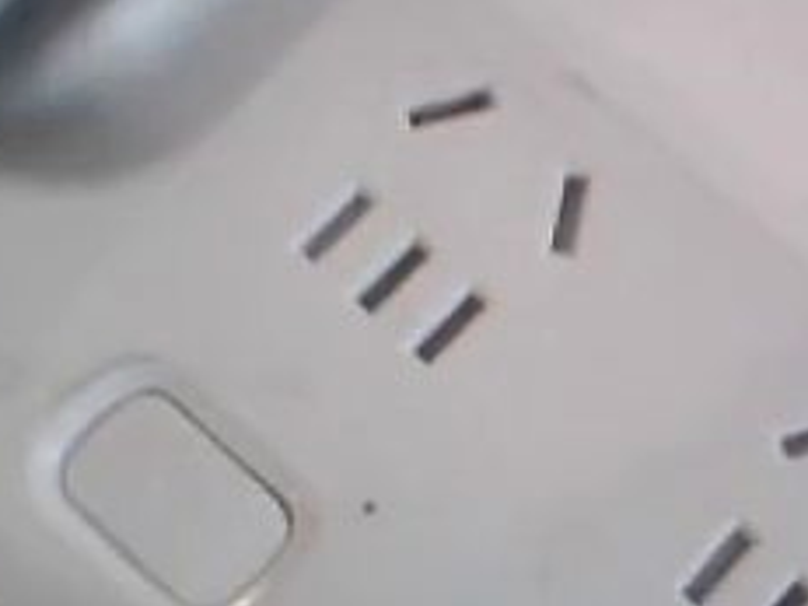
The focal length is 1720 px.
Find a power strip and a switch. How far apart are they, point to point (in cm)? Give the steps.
Power strip: pixel (599, 464), depth ~ 14.4 cm
Switch: pixel (169, 495), depth ~ 13.9 cm
Gap across the image ~ 3.5 cm
Depth gap = 14.4 - 13.9 = 0.5 cm
Distance = sqrt(gap across the image**2 + depth gap**2) = sqrt(3.5**2 + 0.5**2) = 3.5 cm
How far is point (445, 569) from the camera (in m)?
0.139
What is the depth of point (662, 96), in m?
0.169
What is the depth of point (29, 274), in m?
0.142
